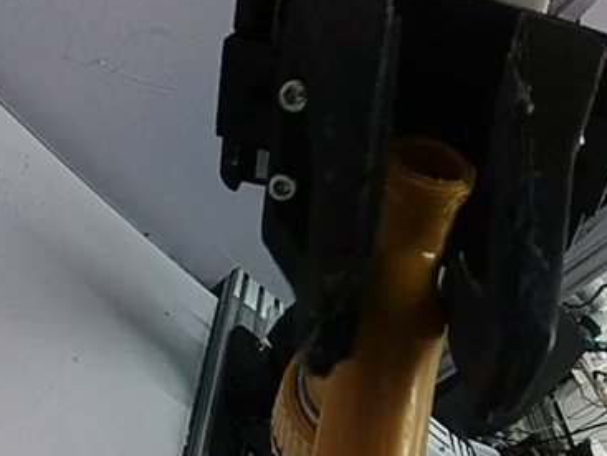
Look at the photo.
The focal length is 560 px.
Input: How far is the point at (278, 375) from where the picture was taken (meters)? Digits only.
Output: 0.547
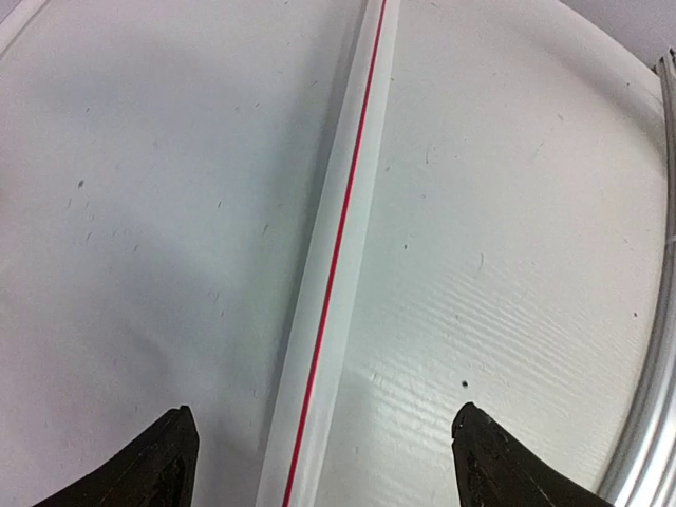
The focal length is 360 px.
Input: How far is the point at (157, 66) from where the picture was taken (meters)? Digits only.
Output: 0.226
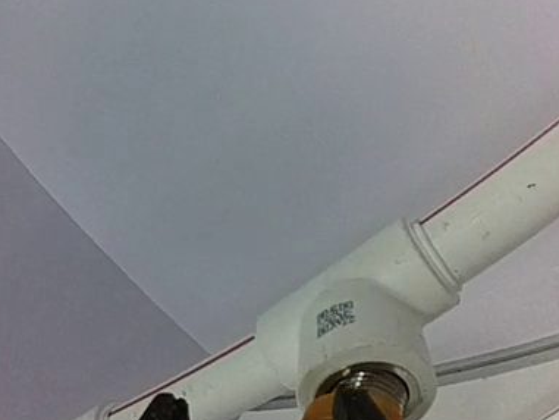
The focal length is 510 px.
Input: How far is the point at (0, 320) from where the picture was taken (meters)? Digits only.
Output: 0.673
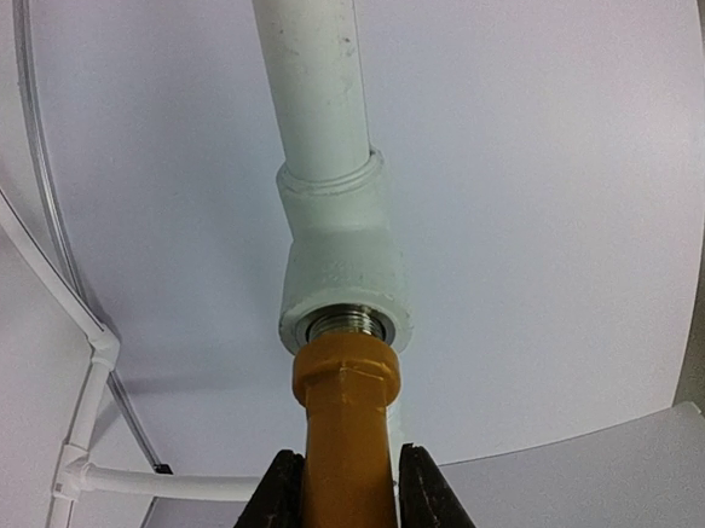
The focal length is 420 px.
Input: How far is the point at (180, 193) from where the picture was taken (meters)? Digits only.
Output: 0.475
